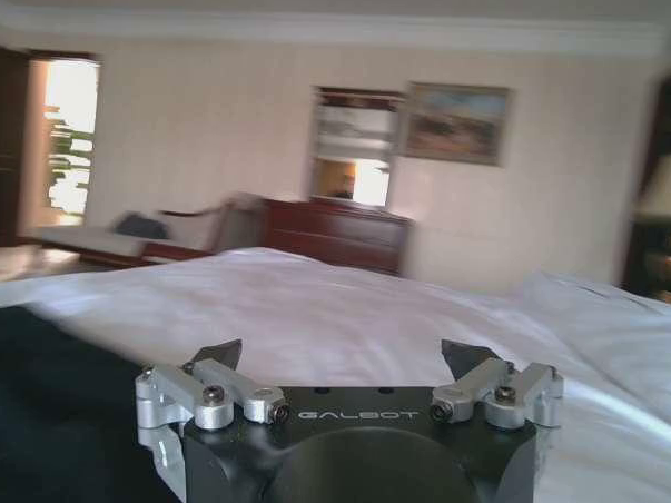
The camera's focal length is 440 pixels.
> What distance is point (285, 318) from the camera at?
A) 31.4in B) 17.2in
A
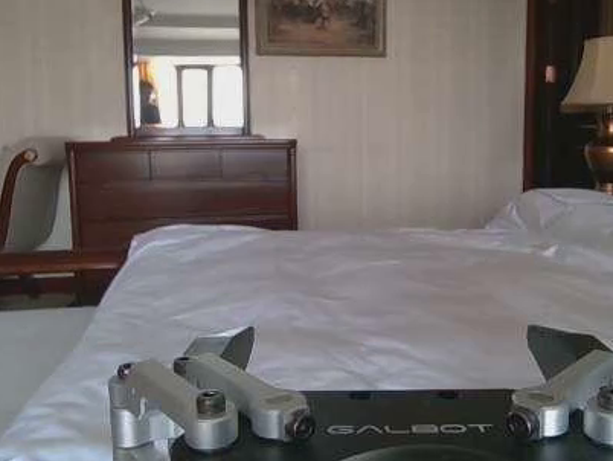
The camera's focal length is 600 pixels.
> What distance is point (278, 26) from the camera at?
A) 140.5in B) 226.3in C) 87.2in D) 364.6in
A
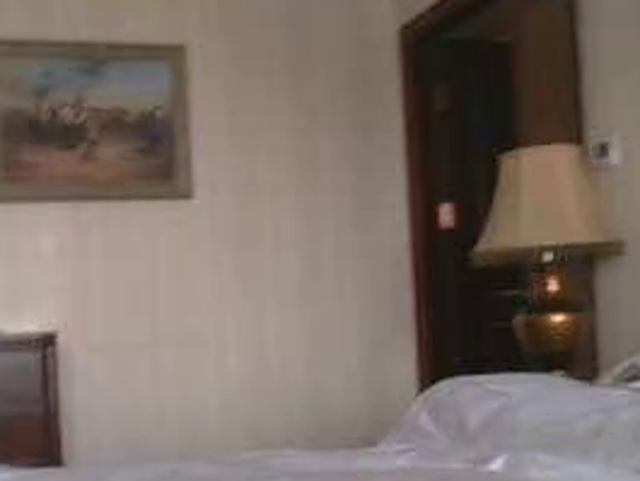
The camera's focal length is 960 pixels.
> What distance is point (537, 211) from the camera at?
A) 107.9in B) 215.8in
A
